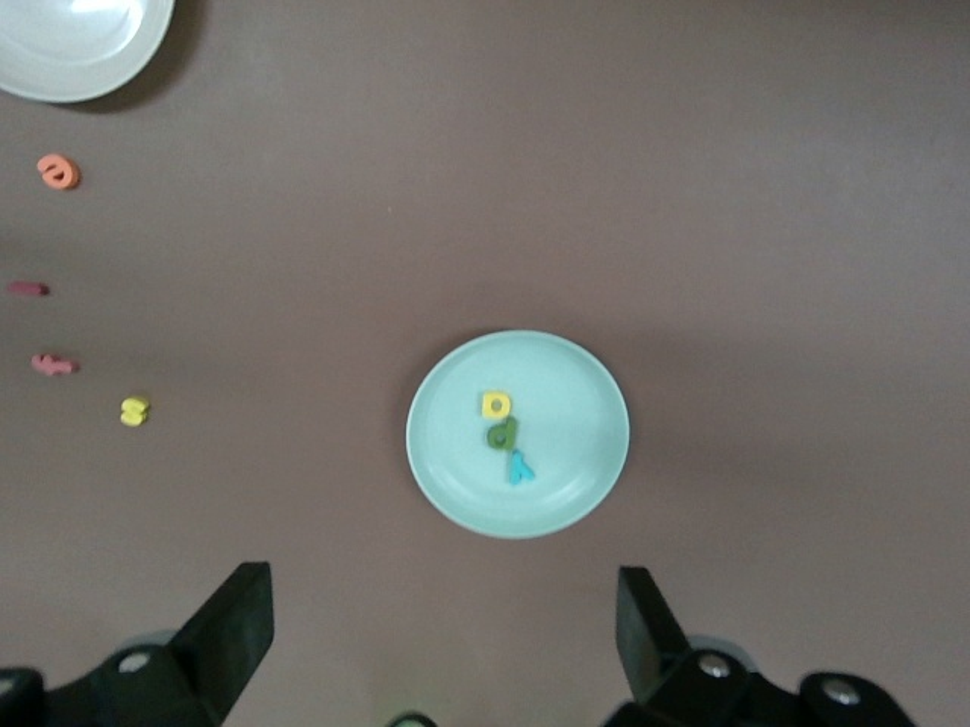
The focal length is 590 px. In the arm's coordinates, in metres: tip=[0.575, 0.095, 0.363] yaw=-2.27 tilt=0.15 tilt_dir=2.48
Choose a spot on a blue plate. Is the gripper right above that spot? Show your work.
Blue plate: pixel (570, 415)
Going straight down, the gripper lands at: (469, 326)
Gap right in the picture ≈ 0.091 m
Gap up in the picture ≈ -0.084 m
Picture right, in the arm's axes = (cos(yaw), sin(yaw)) = (cos(-2.27), sin(-2.27)) = (-0.644, -0.765)
Picture up, in the arm's axes = (-sin(yaw), cos(yaw)) = (0.765, -0.644)
Move = gap right × picture right + gap up × picture up = 0.091 × (-0.644, -0.765) + (-0.084) × (0.765, -0.644) = (-0.123, -0.016) m
New position = tip + move = (0.575, 0.095) + (-0.123, -0.016) = (0.452, 0.079) m
Length of the move = √((-0.123)² + (-0.016)²) = 0.124 m
Lined up (within 0.02 m)? 0.124 ≥ 0.02, so no
